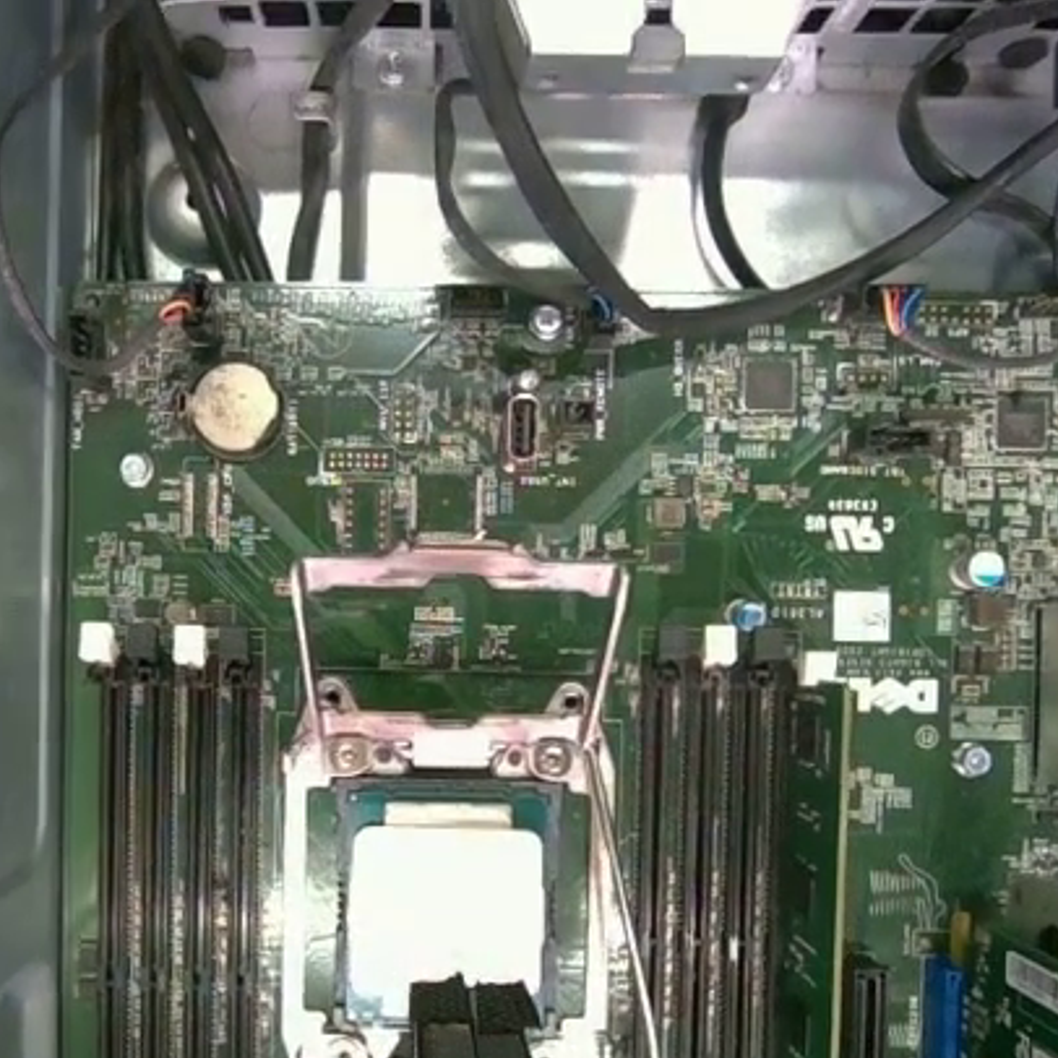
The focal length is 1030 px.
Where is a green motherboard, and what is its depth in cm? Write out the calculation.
Position in the image: (764, 564)
Opposite edges: (65, 720), (1040, 726)
Apparent span = sqrt((1040 - 65)^2 + (726 - 720)^2) = 975 px
Real span ≈ 22.8 cm
Depth = focal length * real span / apparent span = 1030 * 22.8 / 975 = 24.1 cm
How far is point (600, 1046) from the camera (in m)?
0.240
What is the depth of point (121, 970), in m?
0.240
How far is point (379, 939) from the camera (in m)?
0.234
